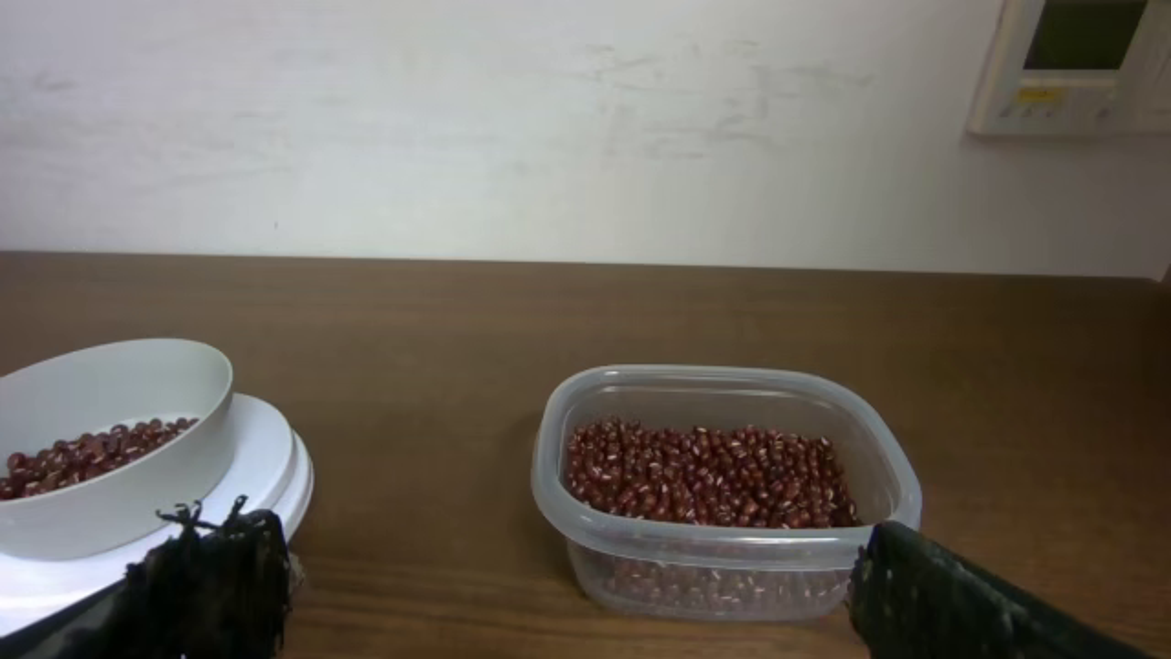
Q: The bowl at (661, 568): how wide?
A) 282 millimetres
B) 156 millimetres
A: B)
